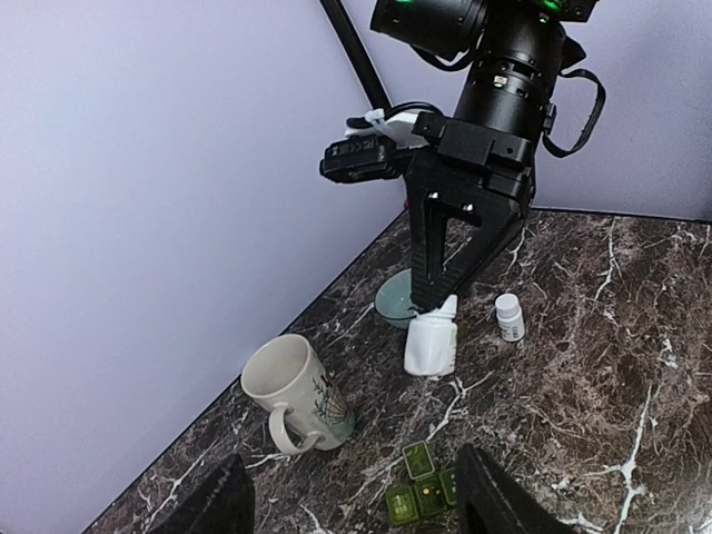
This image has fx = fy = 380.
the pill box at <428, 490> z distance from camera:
33.6 centimetres
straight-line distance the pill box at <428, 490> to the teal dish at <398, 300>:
29.1 centimetres
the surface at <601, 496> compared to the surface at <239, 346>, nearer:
the surface at <601, 496>
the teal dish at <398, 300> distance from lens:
56.9 centimetres
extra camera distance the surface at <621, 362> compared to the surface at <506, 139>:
18.3 centimetres
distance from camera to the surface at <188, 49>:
54.3 centimetres
